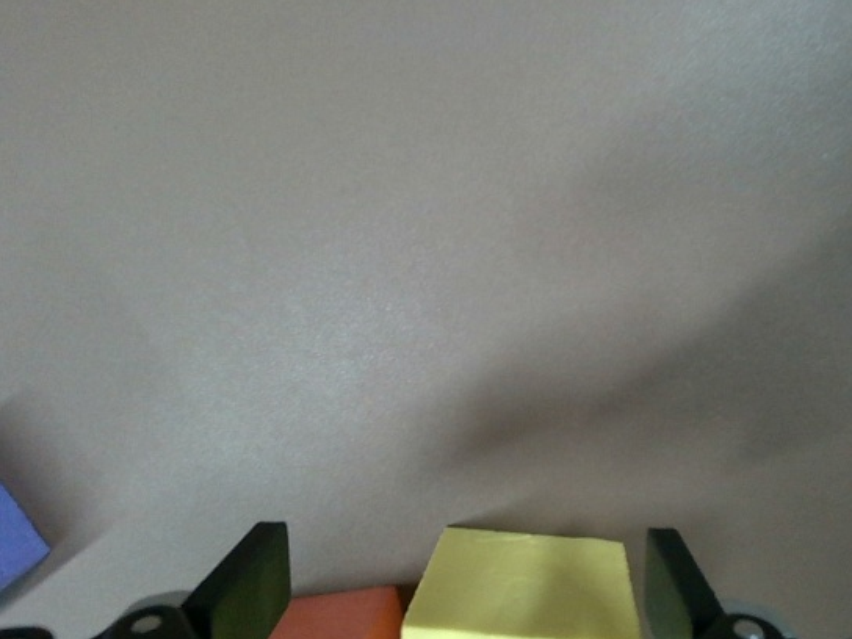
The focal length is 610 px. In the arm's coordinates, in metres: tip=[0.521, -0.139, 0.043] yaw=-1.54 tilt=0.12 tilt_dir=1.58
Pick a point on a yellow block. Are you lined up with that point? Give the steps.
Yellow block: at (517, 616)
Where the gripper would land: (493, 493)
Gap right in the picture ≈ 0.014 m
Gap up in the picture ≈ -0.016 m
Picture right, in the arm's axes = (cos(yaw), sin(yaw)) = (cos(-1.54), sin(-1.54)) = (0.031, -1.000)
Picture up, in the arm's axes = (-sin(yaw), cos(yaw)) = (1.000, 0.031)
Move = gap right × picture right + gap up × picture up = 0.014 × (0.031, -1.000) + (-0.016) × (1.000, 0.031) = (-0.016, -0.014) m
Goal = tip + move = (0.521, -0.139) + (-0.016, -0.014) = (0.505, -0.153) m
Length of the move = √((-0.016)² + (-0.014)²) = 0.021 m
Lined up (within 0.02 m)? 0.021 ≥ 0.02, so no
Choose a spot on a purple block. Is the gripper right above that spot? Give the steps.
Purple block: at (28, 550)
Where the gripper would land: (493, 493)
Gap right in the picture ≈ -0.179 m
Gap up in the picture ≈ -0.025 m
Picture right, in the arm's axes = (cos(yaw), sin(yaw)) = (cos(-1.54), sin(-1.54)) = (0.031, -1.000)
Picture up, in the arm's axes = (-sin(yaw), cos(yaw)) = (1.000, 0.031)
Move = gap right × picture right + gap up × picture up = -0.179 × (0.031, -1.000) + (-0.025) × (1.000, 0.031) = (-0.031, 0.178) m
Goal = tip + move = (0.521, -0.139) + (-0.031, 0.178) = (0.490, 0.039) m
Length of the move = √((-0.031)² + 0.178²) = 0.181 m
Lined up (within 0.02 m)? 0.181 ≥ 0.02, so no
